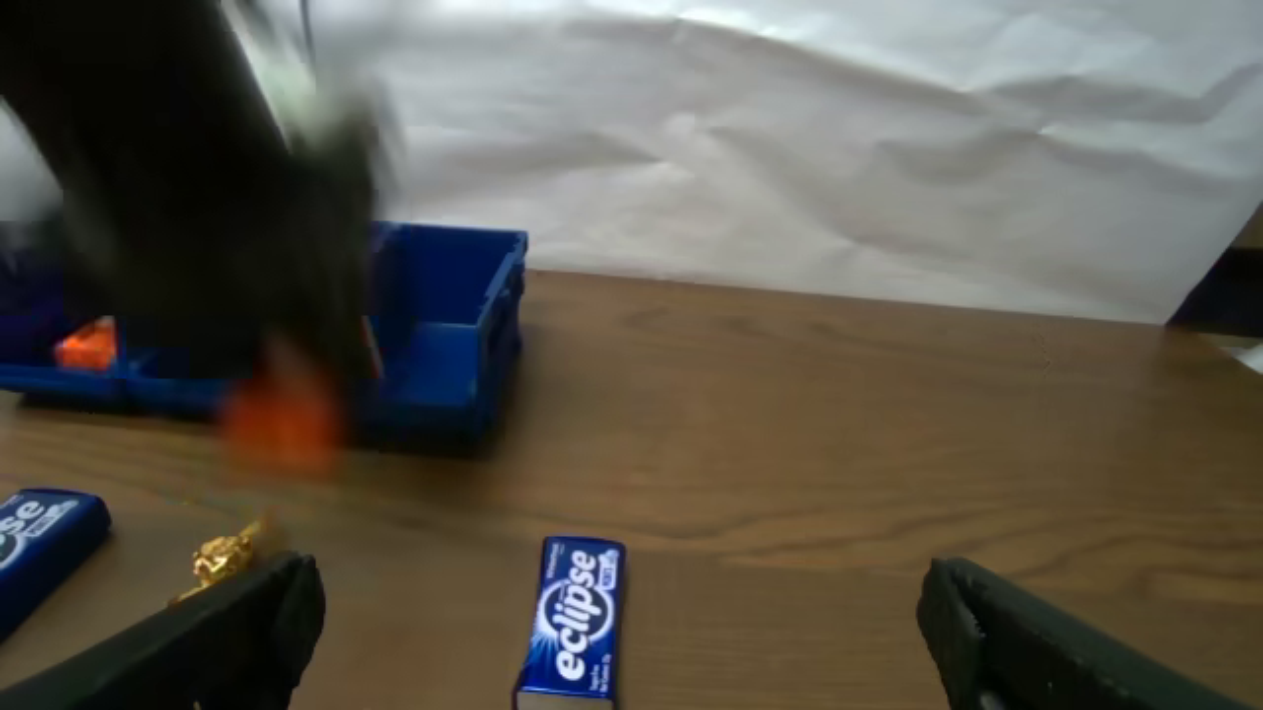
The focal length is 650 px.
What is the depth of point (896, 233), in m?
0.580
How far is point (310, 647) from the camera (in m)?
0.093
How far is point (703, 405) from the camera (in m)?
0.443
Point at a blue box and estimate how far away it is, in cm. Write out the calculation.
Pixel: (567, 669)
Edges: (534, 621), (619, 629)
Size in the image = sqrt((619 - 534)**2 + (629 - 621)**2) = 85 px
Physical size ~ 3.4 cm
Depth = focal length * physical size / size in the image = 650 * 3.4 / 85 = 26.0 cm
